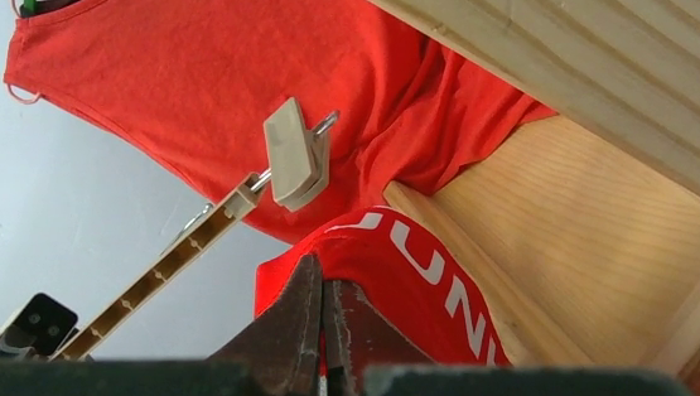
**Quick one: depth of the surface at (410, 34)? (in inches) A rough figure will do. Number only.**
20

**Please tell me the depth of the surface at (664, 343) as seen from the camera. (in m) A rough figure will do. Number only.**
0.17

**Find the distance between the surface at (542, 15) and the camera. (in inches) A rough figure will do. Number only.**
6

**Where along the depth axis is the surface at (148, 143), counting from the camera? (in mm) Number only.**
530

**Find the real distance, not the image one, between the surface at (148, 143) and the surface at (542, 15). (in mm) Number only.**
460

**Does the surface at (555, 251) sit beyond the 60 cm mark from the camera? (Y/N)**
N

